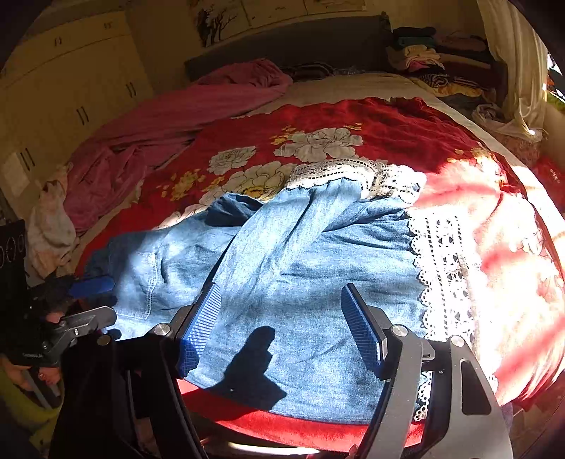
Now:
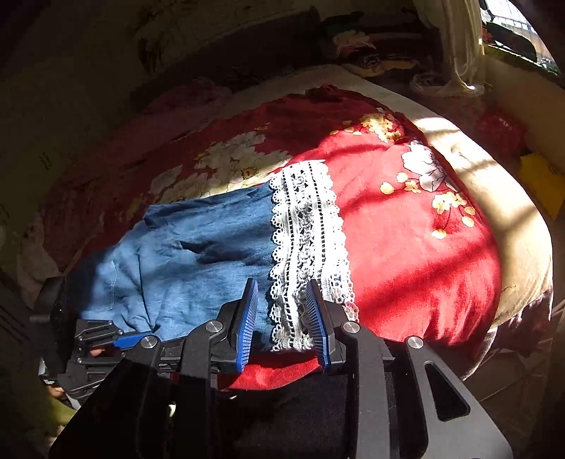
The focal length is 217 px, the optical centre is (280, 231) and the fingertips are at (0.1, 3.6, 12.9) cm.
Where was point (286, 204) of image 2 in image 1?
[431, 259]
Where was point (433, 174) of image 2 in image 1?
[536, 236]
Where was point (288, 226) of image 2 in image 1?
[438, 288]
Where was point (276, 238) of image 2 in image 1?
[425, 299]
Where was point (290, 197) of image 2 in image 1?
[435, 251]
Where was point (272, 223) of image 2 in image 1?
[420, 280]
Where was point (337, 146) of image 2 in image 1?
[462, 179]
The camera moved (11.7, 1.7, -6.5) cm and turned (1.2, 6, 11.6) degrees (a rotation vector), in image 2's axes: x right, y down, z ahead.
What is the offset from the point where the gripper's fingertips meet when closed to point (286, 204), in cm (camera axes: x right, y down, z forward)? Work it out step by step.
Same point in image 1: (431, 259)
Lens distortion: too large to triangulate
Depth by eye ≈ 23.0 cm
Right of the camera = (x − centre x) × depth / focal length = (286 − 280) × 23.0 / 217 = 0.6 cm
Down from the camera = (y − centre y) × depth / focal length = (204 − 231) × 23.0 / 217 = -2.9 cm
Offset = (right, down, depth) − fingertips = (0.6, -2.9, 23.0) − (0.1, 3.6, 12.9) = (0.5, -6.5, 10.1) cm
Between the fingers? no
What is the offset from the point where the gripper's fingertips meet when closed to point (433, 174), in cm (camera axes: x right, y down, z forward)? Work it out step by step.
Same point in image 1: (536, 236)
Lens distortion: too large to triangulate
Depth by eye ≈ 21.9 cm
Right of the camera ≈ 19.4 cm
Down from the camera ≈ -7.3 cm
Offset = (right, down, depth) − fingertips = (19.4, -7.3, 21.9) − (0.1, 3.6, 12.9) = (19.3, -10.9, 9.0) cm
Between the fingers? no
